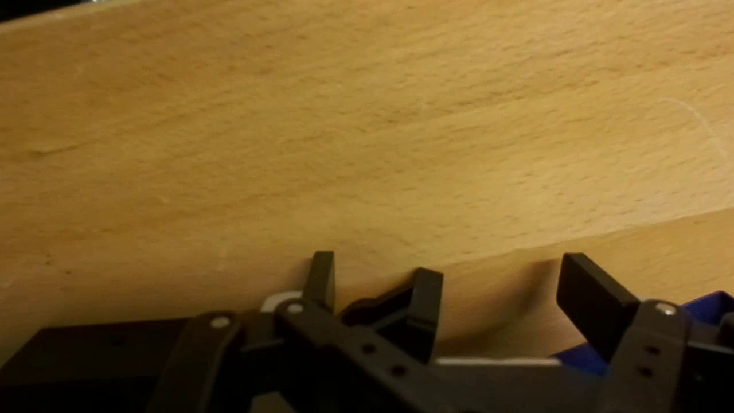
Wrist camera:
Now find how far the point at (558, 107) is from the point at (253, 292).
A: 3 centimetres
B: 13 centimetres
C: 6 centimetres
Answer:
B: 13 centimetres
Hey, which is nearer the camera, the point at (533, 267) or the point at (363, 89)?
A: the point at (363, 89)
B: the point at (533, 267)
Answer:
A: the point at (363, 89)
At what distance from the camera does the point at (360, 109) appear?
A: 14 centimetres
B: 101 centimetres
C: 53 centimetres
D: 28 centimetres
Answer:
A: 14 centimetres
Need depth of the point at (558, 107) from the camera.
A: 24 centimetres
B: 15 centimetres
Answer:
B: 15 centimetres
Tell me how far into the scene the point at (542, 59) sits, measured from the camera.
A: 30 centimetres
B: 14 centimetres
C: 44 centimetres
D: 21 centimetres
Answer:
B: 14 centimetres
